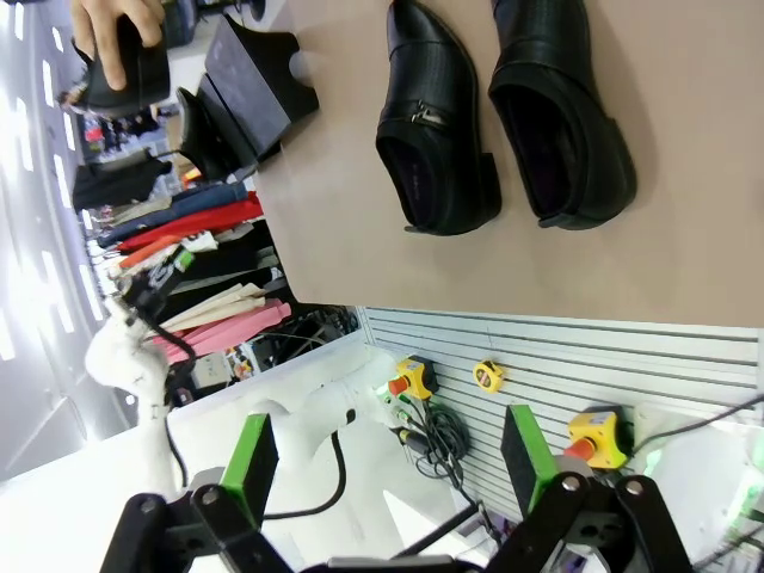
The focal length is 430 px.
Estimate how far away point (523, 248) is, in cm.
44.7
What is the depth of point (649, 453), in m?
0.49
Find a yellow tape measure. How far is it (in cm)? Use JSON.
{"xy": [490, 376], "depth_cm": 76.9}
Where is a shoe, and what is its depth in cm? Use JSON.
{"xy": [540, 80], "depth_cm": 25.5}
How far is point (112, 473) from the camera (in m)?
1.30
